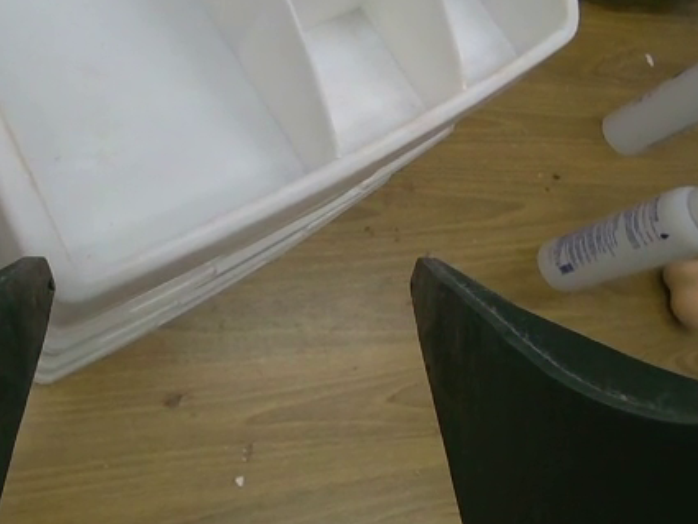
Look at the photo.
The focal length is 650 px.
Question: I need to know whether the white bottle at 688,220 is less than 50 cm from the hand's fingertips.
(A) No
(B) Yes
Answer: (B)

